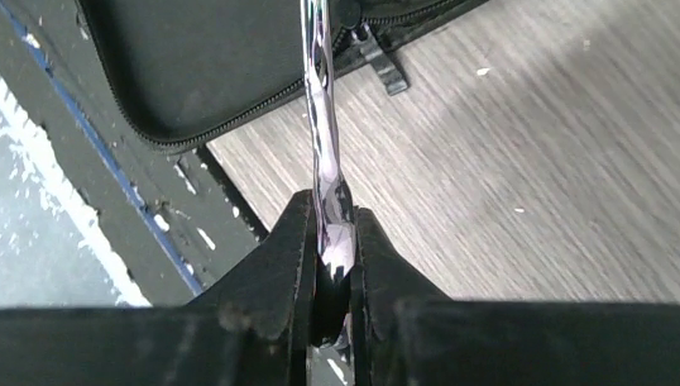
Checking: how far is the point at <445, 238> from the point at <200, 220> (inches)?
5.3 in

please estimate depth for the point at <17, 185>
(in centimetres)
37.4 cm

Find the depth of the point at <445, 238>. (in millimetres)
209 mm

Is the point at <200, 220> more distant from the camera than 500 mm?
no

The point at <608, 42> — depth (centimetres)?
15.6 cm

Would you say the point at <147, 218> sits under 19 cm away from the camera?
no

